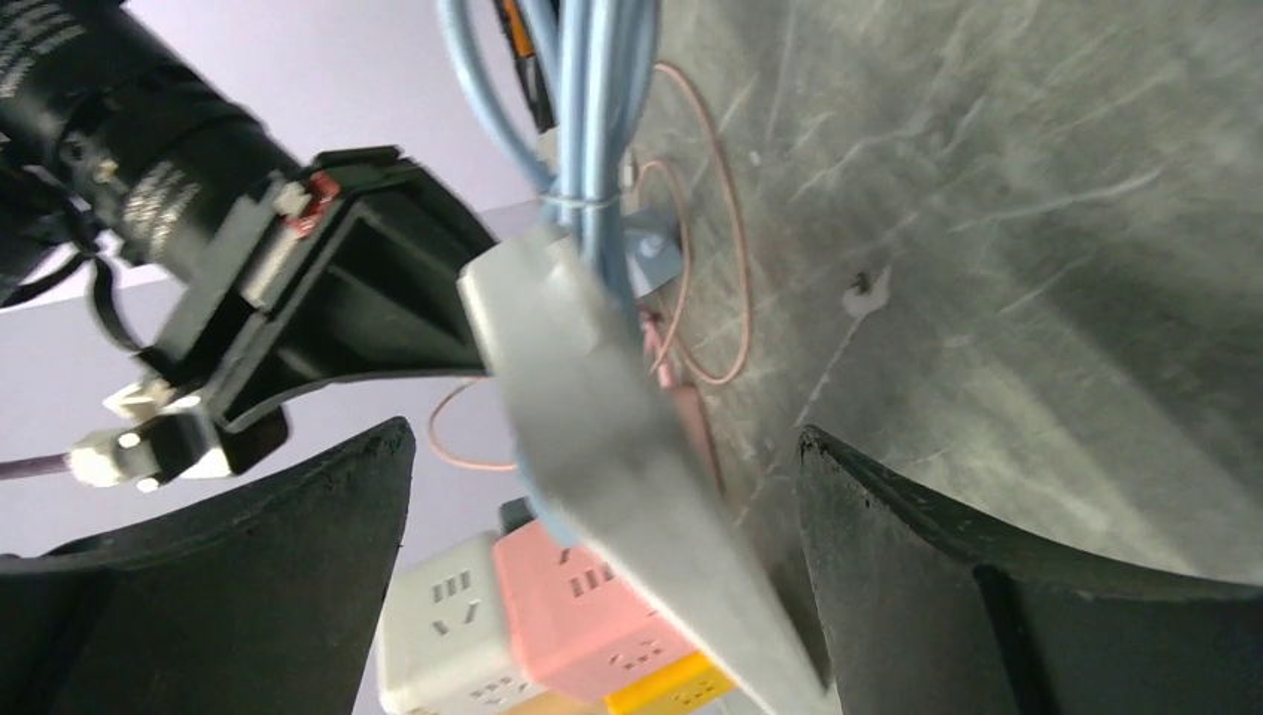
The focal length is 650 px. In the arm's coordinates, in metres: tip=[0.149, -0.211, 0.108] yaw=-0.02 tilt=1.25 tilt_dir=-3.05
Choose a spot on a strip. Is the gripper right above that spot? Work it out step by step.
Strip: at (626, 492)
Going straight down, the gripper lands at: (973, 328)
Offset right in the picture ~ 0.018 m, ignoring height (the point only appears left of the landing spot because of the viewpoint)
Offset up in the picture ~ 0.008 m, ignoring height (the point only appears below the landing spot because of the viewpoint)
Picture right, in the arm's axes = (cos(yaw), sin(yaw)) = (cos(-0.02), sin(-0.02)) = (1.000, -0.020)
Picture up, in the arm's axes = (-sin(yaw), cos(yaw)) = (0.020, 1.000)
Move = offset right * picture right + offset up * picture up = 0.018 * (1.000, -0.020) + 0.008 * (0.020, 1.000) = (0.018, 0.008) m
Target = tip + move = (0.149, -0.211) + (0.018, 0.008) = (0.167, -0.203) m
Distance to move = sqrt(0.018**2 + 0.008**2) = 0.01970 m
Lined up (within 0.02 m)? 0.01970 < 0.02, so yes
